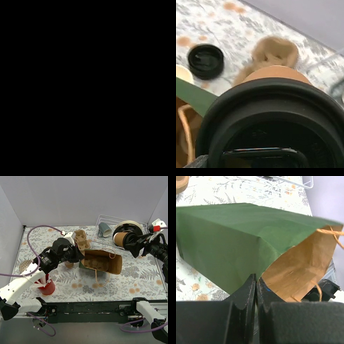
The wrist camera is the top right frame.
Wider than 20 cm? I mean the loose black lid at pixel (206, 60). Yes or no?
no
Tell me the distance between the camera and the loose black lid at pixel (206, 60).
about 71.1 cm
